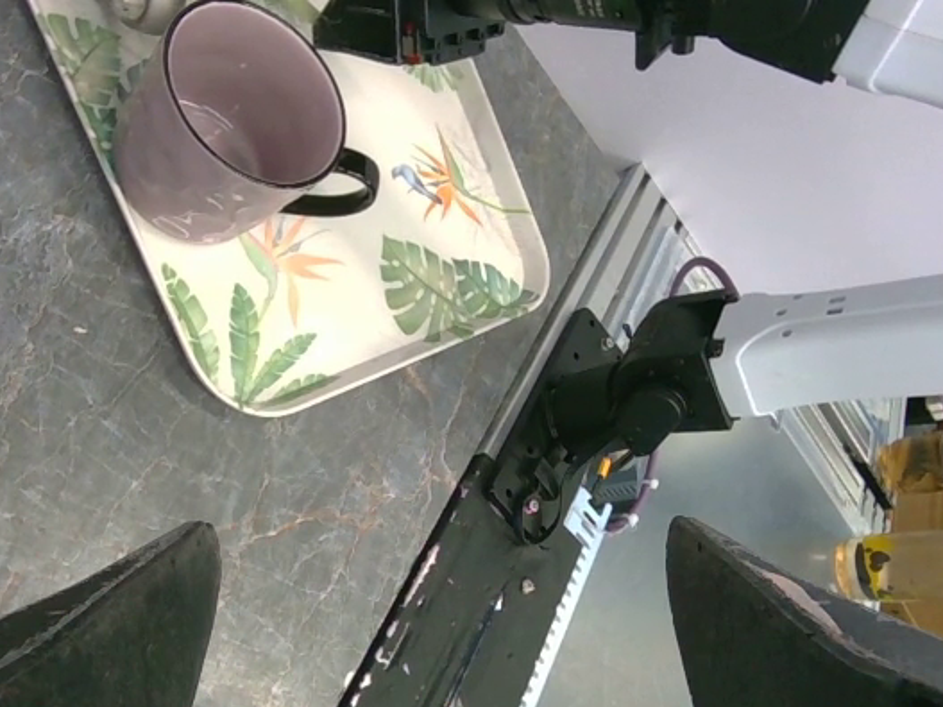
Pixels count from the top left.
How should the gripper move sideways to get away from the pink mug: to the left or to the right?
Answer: right
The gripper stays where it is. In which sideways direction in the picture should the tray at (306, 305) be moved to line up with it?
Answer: right
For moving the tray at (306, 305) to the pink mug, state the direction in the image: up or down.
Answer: up
